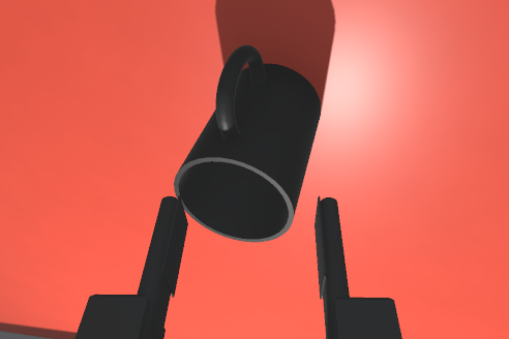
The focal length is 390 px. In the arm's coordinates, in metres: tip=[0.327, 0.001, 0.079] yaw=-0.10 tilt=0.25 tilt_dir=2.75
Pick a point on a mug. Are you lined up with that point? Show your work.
Mug: pixel (256, 145)
Spot straight below the gripper: (317, 29)
Error right in the picture ≈ -0.018 m
Error up in the picture ≈ -0.031 m
Picture right, in the arm's axes = (cos(yaw), sin(yaw)) = (cos(-0.10), sin(-0.10)) = (0.995, -0.100)
Picture up, in the arm's axes = (-sin(yaw), cos(yaw)) = (0.100, 0.995)
Move = error right × picture right + error up × picture up = -0.018 × (0.995, -0.100) + (-0.031) × (0.100, 0.995) = (-0.021, -0.029) m
New position = tip + move = (0.327, 0.001) + (-0.021, -0.029) = (0.306, -0.028) m
Length of the move = √((-0.021)² + (-0.029)²) = 0.036 m
Lined up (within 0.02 m)? 0.036 ≥ 0.02, so no
